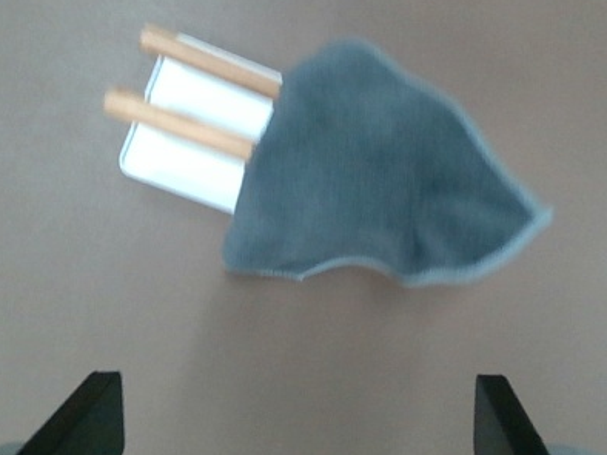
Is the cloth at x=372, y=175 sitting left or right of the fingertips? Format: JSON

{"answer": "right"}

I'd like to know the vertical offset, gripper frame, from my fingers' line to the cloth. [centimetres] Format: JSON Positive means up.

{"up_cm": 2.9}

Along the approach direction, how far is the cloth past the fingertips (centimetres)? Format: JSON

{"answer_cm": 26.0}

